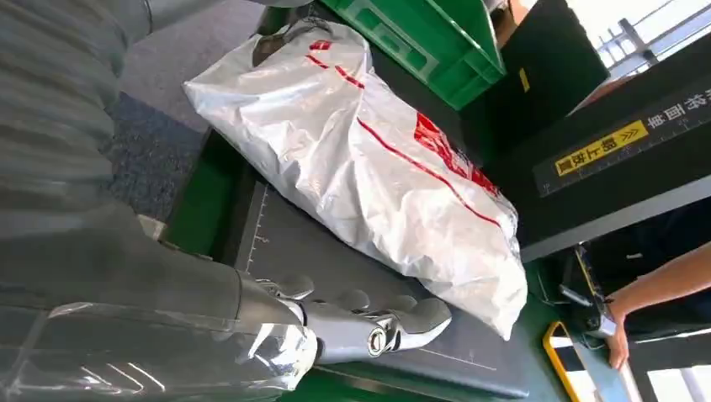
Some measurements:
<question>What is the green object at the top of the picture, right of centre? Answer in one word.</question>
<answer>Crate</answer>
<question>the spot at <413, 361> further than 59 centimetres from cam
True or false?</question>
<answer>false</answer>
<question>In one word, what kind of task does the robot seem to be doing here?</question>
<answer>Sorting</answer>
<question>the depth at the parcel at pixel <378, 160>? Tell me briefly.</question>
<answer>Estimated at 30.5 centimetres.</answer>
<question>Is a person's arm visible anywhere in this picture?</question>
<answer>Yes, on the right.</answer>
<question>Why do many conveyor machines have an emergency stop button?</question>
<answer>It lets someone halt the machine quickly if something goes wrong.</answer>
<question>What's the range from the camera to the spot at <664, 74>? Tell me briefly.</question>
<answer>I'd say 37.7 centimetres.</answer>
